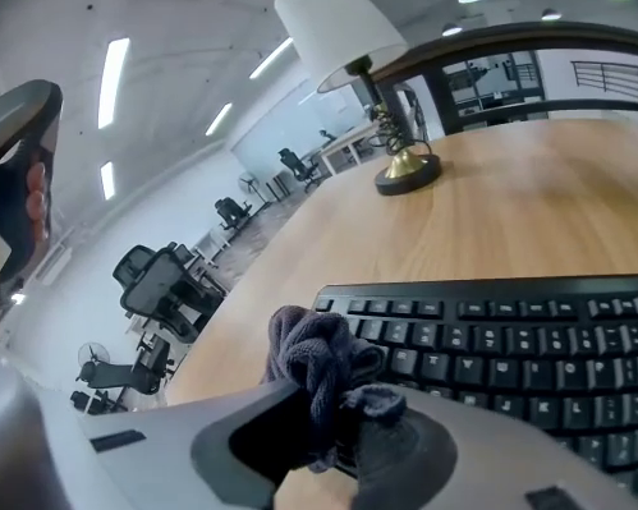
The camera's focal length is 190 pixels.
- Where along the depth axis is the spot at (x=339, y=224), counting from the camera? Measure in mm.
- 339 mm
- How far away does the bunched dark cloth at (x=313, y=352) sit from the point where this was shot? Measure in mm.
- 69 mm
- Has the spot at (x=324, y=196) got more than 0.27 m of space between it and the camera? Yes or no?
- yes
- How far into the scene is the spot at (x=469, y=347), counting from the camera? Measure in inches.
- 3.1 in
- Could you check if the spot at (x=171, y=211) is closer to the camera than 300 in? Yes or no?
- yes
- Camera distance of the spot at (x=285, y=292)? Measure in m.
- 0.268 m
